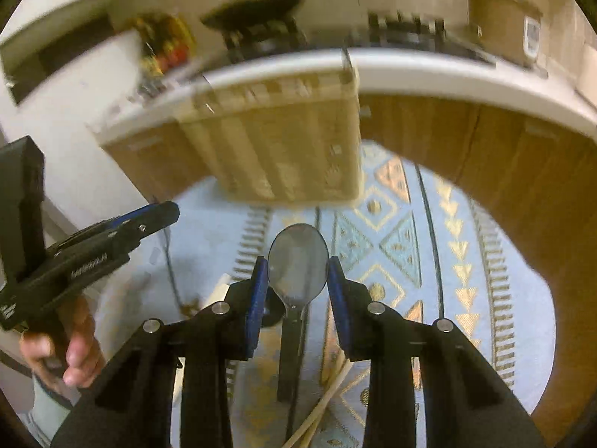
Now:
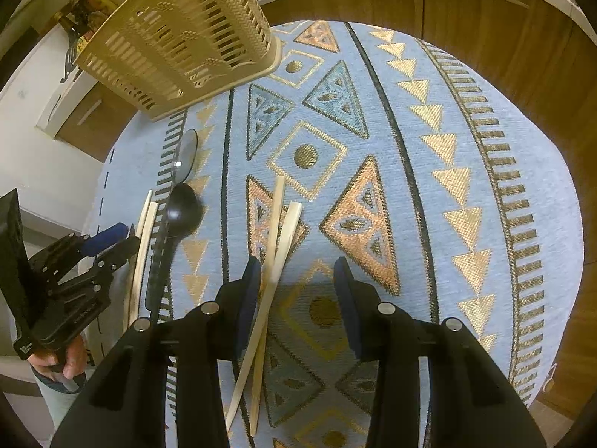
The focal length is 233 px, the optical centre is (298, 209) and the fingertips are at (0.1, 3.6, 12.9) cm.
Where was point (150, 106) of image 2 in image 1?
[234, 190]
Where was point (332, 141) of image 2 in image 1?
[396, 285]
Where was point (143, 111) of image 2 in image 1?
[220, 186]
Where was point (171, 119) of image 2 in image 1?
[251, 210]
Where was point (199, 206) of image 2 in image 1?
[281, 305]
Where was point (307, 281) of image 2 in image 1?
[362, 377]
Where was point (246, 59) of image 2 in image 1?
[340, 192]
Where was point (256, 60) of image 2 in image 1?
[347, 195]
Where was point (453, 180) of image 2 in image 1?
[467, 321]
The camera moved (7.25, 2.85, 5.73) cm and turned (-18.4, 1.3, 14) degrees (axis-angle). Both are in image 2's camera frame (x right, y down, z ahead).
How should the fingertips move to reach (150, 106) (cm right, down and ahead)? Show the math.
Same point in image 1: (234, 190)
Lens distortion: too large to triangulate
Depth by eye ≈ 21.4 cm
Right of the camera ≈ -17.5 cm
Down from the camera ≈ -12.1 cm
Offset = (right, down, depth) - fingertips = (-17.5, -12.1, 21.4) - (0.1, 3.6, 12.9) = (-17.6, -15.7, 8.5) cm
Between the fingers? no
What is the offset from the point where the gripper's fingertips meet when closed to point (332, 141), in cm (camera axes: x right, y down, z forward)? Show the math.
Same point in image 1: (396, 285)
Lens distortion: too large to triangulate
Depth by eye ≈ 15.3 cm
Right of the camera ≈ 2.3 cm
Down from the camera ≈ -4.6 cm
Offset = (right, down, depth) - fingertips = (2.3, -4.6, 15.3) - (0.1, 3.6, 12.9) = (2.2, -8.2, 2.4) cm
Between the fingers? no
